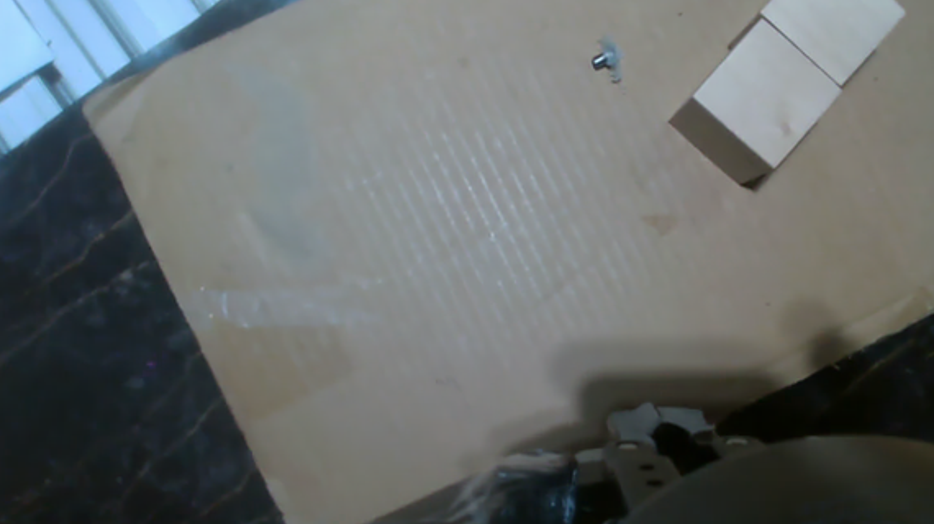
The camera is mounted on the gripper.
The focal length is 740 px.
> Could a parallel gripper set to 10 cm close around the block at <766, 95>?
yes
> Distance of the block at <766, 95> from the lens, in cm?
34.0 cm
